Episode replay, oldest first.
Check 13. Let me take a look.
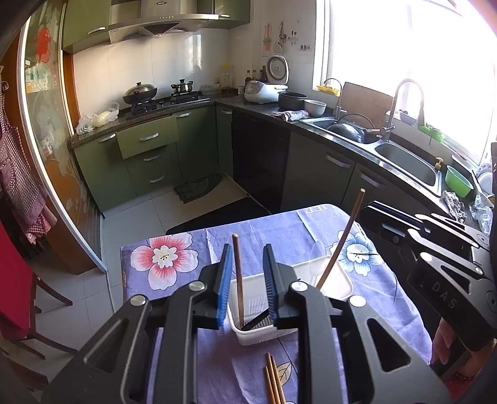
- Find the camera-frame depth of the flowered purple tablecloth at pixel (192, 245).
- Around 0.42m.
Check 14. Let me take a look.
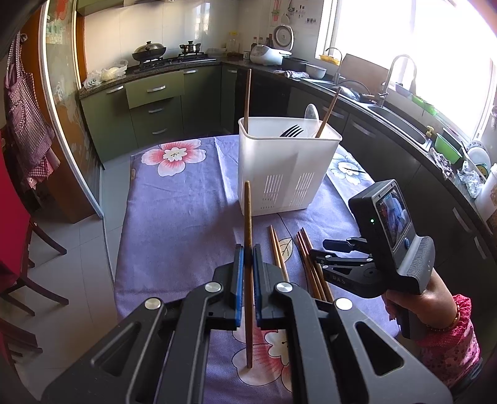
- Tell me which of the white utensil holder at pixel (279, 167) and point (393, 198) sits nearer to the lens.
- Point (393, 198) is nearer the lens.
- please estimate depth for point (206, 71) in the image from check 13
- Roughly 1.73m.
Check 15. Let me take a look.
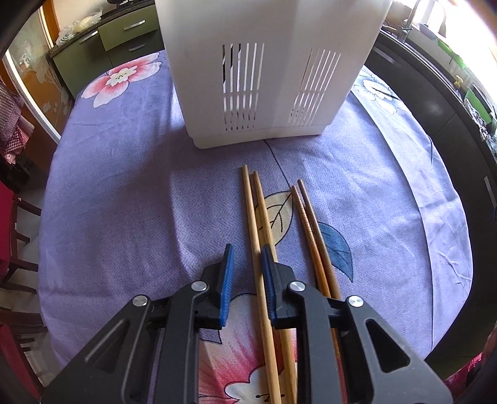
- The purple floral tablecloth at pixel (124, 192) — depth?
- I'd say 0.14m.
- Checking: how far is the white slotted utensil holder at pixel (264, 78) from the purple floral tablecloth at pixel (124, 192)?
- About 0.14m, straight-line.
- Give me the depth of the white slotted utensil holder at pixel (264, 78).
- I'd estimate 0.10m.
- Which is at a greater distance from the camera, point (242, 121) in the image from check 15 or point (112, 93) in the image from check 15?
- Point (112, 93) in the image from check 15 is further away.
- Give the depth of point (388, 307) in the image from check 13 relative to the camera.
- The depth is 0.28m.
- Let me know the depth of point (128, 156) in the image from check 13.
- 1.21m.
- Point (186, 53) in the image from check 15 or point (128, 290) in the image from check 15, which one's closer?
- Point (186, 53) in the image from check 15 is in front.
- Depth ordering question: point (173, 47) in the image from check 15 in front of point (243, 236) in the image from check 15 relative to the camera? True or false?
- True
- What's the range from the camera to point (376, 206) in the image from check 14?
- About 0.14m from the camera.
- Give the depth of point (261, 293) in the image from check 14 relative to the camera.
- It's roughly 0.07m from the lens.
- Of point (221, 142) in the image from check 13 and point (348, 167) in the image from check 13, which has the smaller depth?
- Should be point (348, 167) in the image from check 13.
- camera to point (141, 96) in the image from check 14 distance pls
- Roughly 1.13m from the viewpoint.
